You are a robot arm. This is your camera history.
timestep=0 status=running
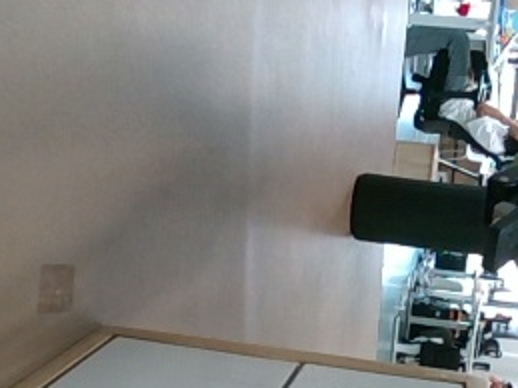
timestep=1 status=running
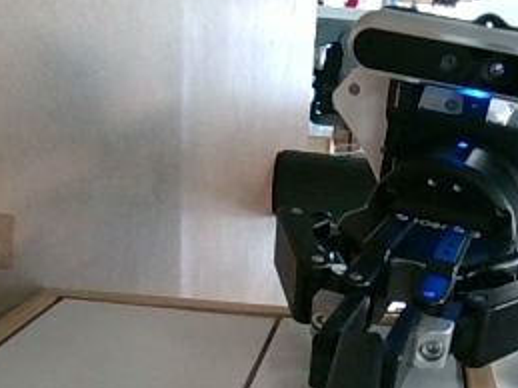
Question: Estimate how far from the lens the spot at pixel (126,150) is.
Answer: 48.7 centimetres.

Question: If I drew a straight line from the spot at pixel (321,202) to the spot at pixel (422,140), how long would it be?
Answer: 65.1 centimetres.

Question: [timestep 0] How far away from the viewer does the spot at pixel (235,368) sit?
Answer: 37.7 centimetres.

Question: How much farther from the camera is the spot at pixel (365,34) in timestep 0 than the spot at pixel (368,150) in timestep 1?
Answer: 71.8 centimetres.

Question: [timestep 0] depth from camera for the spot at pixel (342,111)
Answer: 95.9 centimetres.

